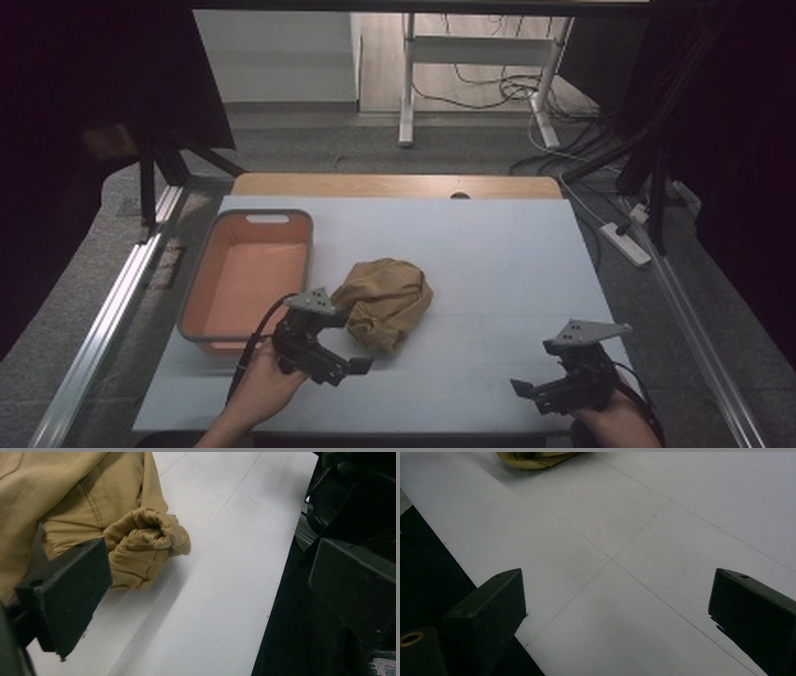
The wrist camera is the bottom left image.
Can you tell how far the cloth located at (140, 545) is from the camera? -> 13.3 centimeters.
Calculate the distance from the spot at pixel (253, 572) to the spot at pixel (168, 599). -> The distance is about 10.9 centimeters.
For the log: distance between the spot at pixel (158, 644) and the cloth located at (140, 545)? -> The distance is about 9.0 centimeters.
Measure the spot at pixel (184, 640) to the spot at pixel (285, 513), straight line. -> 24.4 centimeters
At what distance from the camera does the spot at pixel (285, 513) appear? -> 31.2 centimeters, roughly.
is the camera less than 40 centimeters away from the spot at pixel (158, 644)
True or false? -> True.
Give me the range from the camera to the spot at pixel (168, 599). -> 19.5 centimeters or so.
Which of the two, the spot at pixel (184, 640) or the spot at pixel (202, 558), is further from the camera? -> The spot at pixel (202, 558) is further.
